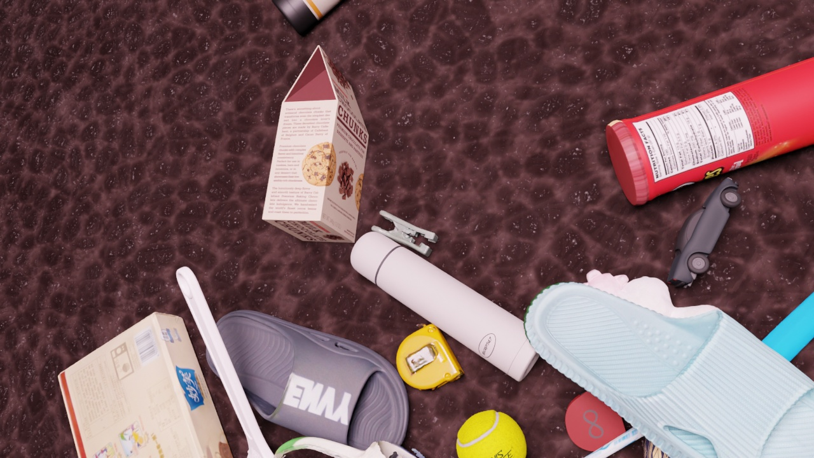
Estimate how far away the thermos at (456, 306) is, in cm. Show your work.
Opposite edges: (356, 241), (536, 362)
Real size across the line of sight ≈ 22.7 cm
Size in pixels = sqrt((536 - 356)^2 + (362 - 241)^2) = 217 px
Focal length ≈ 580 px
Depth = focal length * real size / size in pixels = 580 * 22.7 / 217 = 60.7 cm
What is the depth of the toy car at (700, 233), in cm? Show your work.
Opposite edges: (729, 178), (676, 286)
Real size across the line of sight ≈ 11.5 cm
Size in pixels = sqrt((729 - 676)^2 + (286 - 178)^2) = 120 px
Depth = focal length * real size / size in pixels = 580 * 11.5 / 120 = 55.6 cm
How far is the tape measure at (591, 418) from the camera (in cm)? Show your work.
Opposite edges: (576, 397), (607, 443)
Real size across the line of sight ≈ 5.3 cm
Size in pixels = sqrt((607 - 576)^2 + (443 - 397)^2) = 55 px
Depth = focal length * real size / size in pixels = 580 * 5.3 / 55 = 55.9 cm
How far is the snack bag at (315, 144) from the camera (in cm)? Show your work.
Opposite edges: (321, 47), (295, 237)
Real size across the line of sight ≈ 22.3 cm
Size in pixels = sqrt((321 - 295)^2 + (237 - 47)^2) = 192 px
Depth = focal length * real size / size in pixels = 580 * 22.3 / 192 = 67.4 cm
